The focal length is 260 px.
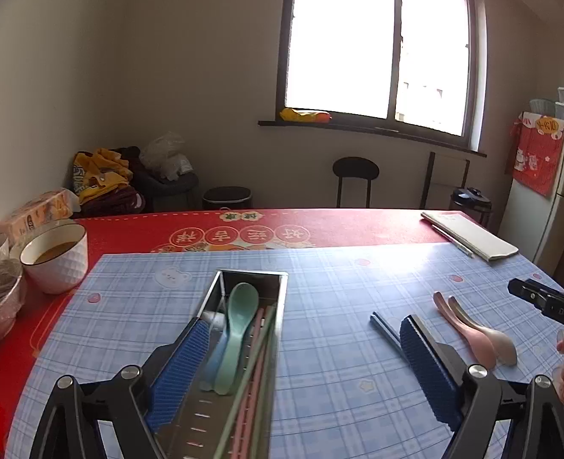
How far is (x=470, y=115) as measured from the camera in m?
1.407

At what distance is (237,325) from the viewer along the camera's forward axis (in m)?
0.277

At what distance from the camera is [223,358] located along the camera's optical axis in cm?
23.1

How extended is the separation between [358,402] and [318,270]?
0.235 metres

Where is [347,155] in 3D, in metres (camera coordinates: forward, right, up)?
(1.344, 0.349, 0.400)

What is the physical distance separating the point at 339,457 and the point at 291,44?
159.3 cm

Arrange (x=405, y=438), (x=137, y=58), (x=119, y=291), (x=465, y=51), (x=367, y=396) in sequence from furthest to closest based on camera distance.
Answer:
(x=465, y=51) > (x=137, y=58) > (x=119, y=291) > (x=367, y=396) > (x=405, y=438)

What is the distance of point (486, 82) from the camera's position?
1183 mm

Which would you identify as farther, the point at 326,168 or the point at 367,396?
the point at 326,168

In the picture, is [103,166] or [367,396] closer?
[367,396]

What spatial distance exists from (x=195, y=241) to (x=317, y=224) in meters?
0.265

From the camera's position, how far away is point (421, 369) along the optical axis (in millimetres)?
76

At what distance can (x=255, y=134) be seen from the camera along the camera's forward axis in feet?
4.095

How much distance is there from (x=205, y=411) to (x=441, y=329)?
11.92 inches

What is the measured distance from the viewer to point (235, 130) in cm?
122.4

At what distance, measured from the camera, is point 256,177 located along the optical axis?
4.369 ft

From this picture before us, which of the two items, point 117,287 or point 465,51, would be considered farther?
point 465,51

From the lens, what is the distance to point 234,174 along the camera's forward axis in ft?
4.296

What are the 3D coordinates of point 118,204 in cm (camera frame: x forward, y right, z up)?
(73.4, -53.4, 8.7)

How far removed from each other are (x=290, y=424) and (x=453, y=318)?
0.862 ft

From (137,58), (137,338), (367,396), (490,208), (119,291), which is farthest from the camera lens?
(490,208)

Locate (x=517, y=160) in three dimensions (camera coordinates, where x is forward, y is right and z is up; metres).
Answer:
(1.266, 1.672, 0.541)
